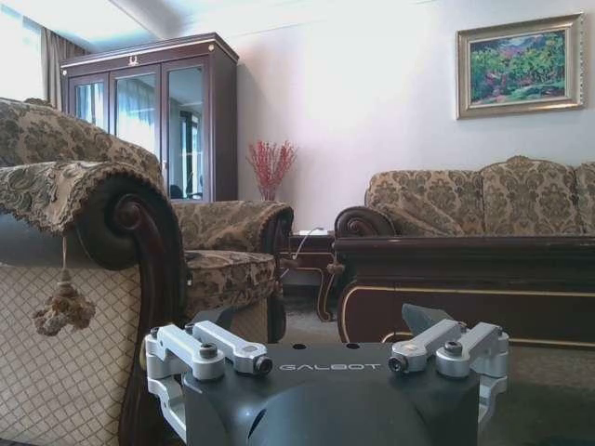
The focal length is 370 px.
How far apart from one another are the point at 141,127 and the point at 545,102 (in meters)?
3.039

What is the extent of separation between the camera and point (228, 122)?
2971 millimetres

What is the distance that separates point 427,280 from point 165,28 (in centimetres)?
348.9

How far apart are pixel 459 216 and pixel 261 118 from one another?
1.760 metres

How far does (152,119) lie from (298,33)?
1.387m

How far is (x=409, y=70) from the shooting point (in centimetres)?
276.4

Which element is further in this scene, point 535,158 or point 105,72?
point 105,72

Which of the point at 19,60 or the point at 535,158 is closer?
the point at 535,158

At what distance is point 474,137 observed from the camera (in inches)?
103.70

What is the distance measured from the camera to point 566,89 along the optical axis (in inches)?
97.09

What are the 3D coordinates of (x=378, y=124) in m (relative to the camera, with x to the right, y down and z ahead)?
(0.613, -0.803, 2.822)

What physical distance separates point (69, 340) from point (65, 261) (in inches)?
10.04

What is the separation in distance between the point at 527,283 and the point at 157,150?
274.4cm

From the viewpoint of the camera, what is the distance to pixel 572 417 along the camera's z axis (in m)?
1.012

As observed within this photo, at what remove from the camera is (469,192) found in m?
2.367

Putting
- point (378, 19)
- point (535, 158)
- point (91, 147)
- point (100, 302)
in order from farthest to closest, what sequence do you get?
point (378, 19) → point (535, 158) → point (91, 147) → point (100, 302)

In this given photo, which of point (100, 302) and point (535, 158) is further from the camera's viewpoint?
point (535, 158)

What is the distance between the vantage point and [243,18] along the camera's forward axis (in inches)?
123.84

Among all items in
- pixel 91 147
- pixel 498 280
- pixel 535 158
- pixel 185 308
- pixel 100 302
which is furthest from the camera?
pixel 535 158

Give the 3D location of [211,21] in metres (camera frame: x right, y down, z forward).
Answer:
(-0.783, -1.844, 3.230)

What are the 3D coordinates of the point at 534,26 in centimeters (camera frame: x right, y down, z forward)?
(162.4, -140.3, 251.2)

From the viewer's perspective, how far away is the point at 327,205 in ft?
9.584

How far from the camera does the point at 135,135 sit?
300.8cm
